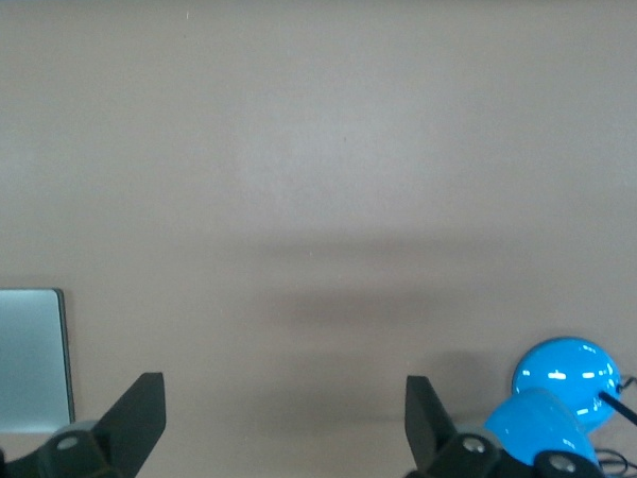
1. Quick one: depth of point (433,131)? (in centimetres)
Roughly 52.8 centimetres from the viewpoint.
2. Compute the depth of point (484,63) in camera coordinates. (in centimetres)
Roughly 51.5 centimetres.
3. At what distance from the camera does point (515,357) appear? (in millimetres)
Approximately 559 millimetres.
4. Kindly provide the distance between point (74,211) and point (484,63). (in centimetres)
Around 57.8 centimetres, point to point.
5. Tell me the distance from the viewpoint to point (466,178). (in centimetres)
Depth: 53.3 centimetres.
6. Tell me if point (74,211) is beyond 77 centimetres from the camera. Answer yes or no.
no
